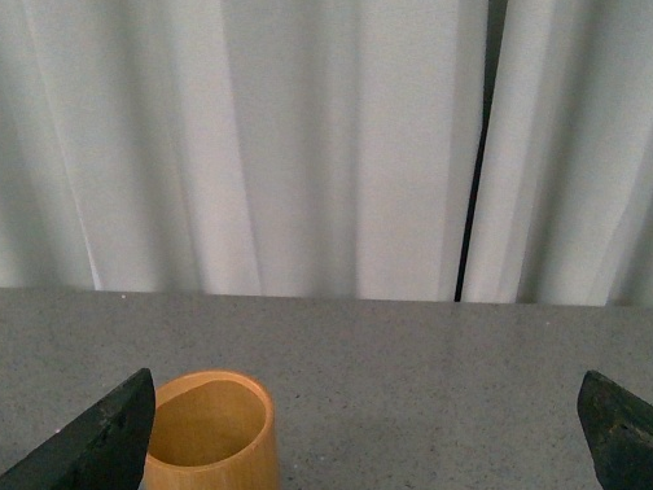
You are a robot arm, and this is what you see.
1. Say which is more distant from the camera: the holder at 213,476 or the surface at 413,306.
the surface at 413,306
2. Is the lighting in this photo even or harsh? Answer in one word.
Even
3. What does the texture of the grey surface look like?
It looks finely speckled, with a few small light and dark flecks.
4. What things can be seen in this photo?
There is an orange cup-like container on a grey surface, a pale curtain behind it, and two dark gripper fingers at the edges.
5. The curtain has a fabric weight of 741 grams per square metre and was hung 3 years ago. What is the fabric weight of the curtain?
The curtain's fabric weight is 741 grams per square metre.
